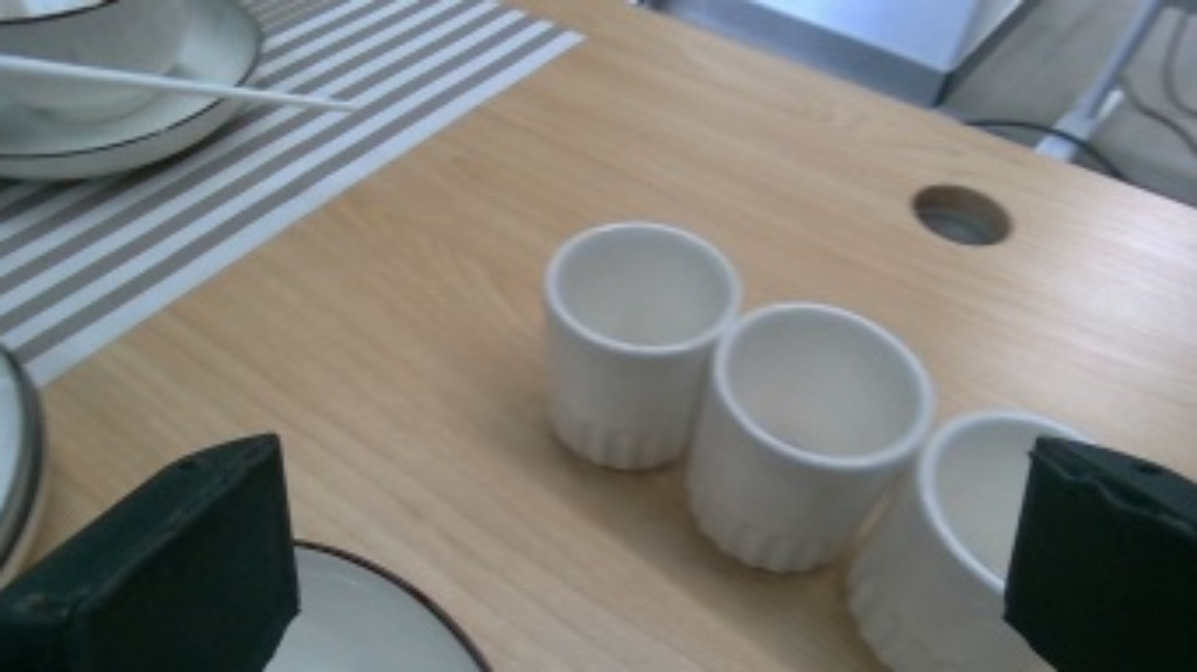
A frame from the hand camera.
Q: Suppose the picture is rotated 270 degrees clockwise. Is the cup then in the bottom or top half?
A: top
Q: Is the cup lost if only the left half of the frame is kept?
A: yes
